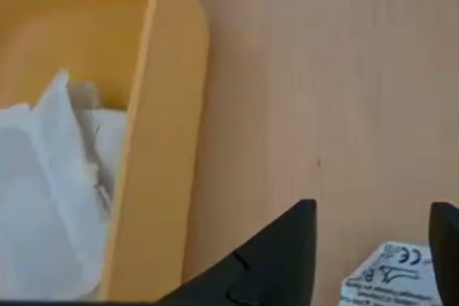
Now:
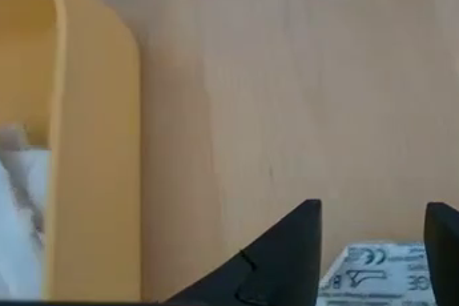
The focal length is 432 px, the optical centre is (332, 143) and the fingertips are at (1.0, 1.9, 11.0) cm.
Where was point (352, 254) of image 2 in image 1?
[387, 251]
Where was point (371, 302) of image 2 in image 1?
[401, 300]
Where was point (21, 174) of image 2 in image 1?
[91, 131]
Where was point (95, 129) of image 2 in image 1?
[166, 100]
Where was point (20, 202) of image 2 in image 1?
[88, 157]
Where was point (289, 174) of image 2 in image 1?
[336, 168]
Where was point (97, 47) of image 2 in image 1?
[177, 23]
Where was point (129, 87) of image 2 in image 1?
[198, 63]
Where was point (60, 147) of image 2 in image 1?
[137, 113]
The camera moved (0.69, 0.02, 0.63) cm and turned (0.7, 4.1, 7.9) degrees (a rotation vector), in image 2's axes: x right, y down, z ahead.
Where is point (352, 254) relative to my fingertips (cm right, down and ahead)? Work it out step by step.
Same point in image 1: (387, 251)
Lens distortion: small
With the camera's turn undone = (387, 251) rotated by (-0.7, -4.1, -7.9) degrees = (371, 249)
Shift in x = 371 − 352 = 19 px
Pixels from centre = 371 − 332 = 39 px
Depth = (focal length × move right − pixels from centre × move ahead) / shift = (432 × 0.69 − 39 × 0.63) / 19 = (298.08 − 24.57) / 19 = 273.51 / 19 = 14.4 cm
Right of the camera = (x − centre x) × depth / focal length = (352 − 332) × 14.4 / 432 = 0.7 cm
Down from the camera = (y − centre y) × depth / focal length = (254 − 143) × 14.4 / 432 = 3.7 cm
From the fingertips = (right, down, depth) − fingertips = (0.7, 3.7, 14.4) − (1.0, 1.9, 11.0) = (-0.3, 1.8, 3.4) cm
Between the fingers? no
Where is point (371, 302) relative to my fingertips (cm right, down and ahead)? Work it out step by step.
Same point in image 1: (401, 300)
Lens distortion: small
With the camera's turn undone = (401, 300) rotated by (-0.7, -4.1, -7.9) degrees = (391, 295)
Shift in x = 391 − 371 = 20 px
Pixels from centre = 391 − 332 = 59 px
Depth = (focal length × move right − pixels from centre × move ahead) / shift = (432 × 0.69 − 59 × 0.63) / 20 = (298.08 − 37.17) / 20 = 260.91 / 20 = 13.0 cm
Right of the camera = (x − centre x) × depth / focal length = (371 − 332) × 13.0 / 432 = 1.2 cm
Down from the camera = (y − centre y) × depth / focal length = (302 − 143) × 13.0 / 432 = 4.8 cm
From the fingertips = (right, down, depth) − fingertips = (1.2, 4.8, 13.0) − (1.0, 1.9, 11.0) = (0.2, 2.9, 2.0) cm
Between the fingers? no
